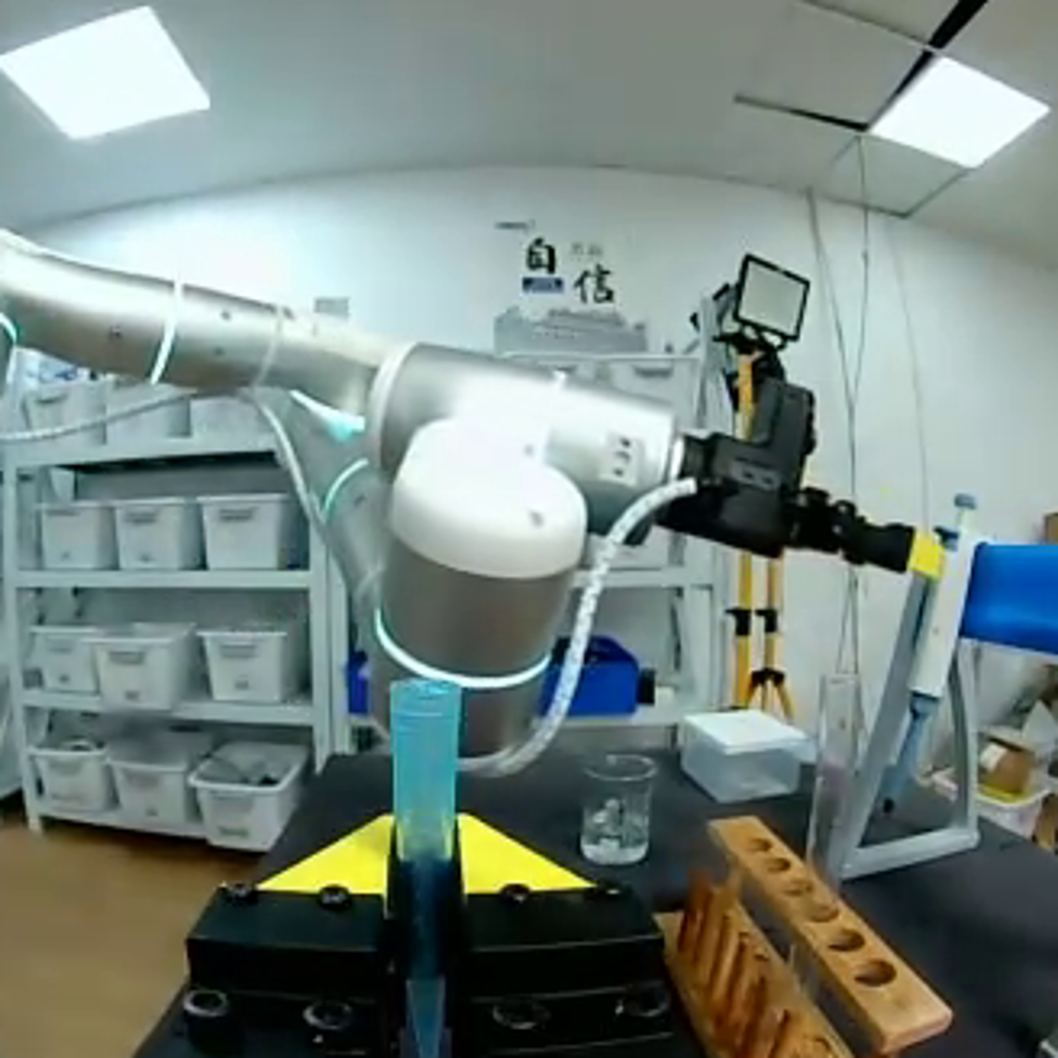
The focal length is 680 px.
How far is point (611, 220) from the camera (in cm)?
243.4
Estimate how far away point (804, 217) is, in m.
2.377
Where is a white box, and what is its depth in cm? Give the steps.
Position in the image: (246, 530)
Edge pixels: (204, 532), (295, 532)
Span in pixels = 295 - 204 = 91 px
Real span: about 29.2 cm
Depth = focal length * real span / span in pixels = 680 * 29.2 / 91 = 218.2 cm
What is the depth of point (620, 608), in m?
2.463
